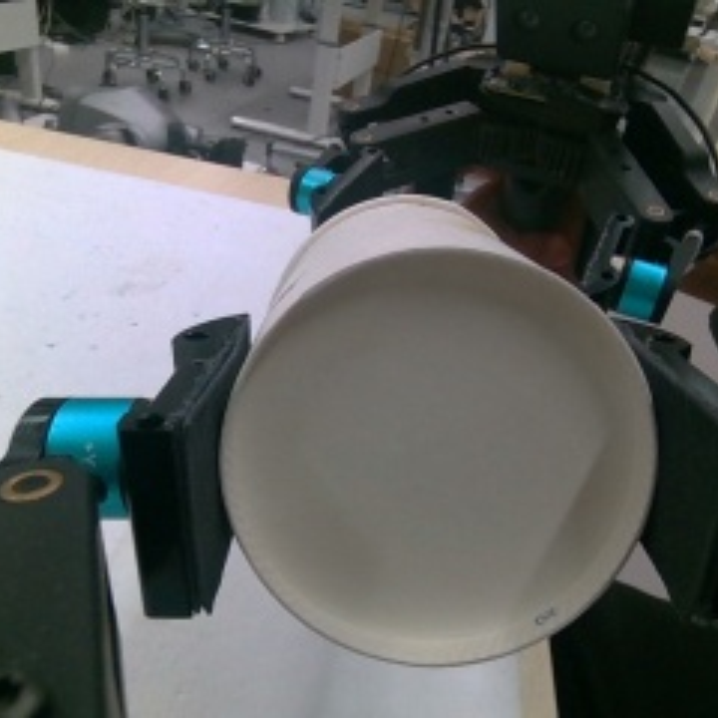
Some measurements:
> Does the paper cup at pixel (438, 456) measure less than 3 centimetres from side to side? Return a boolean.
False
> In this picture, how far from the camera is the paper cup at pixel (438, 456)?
84 millimetres
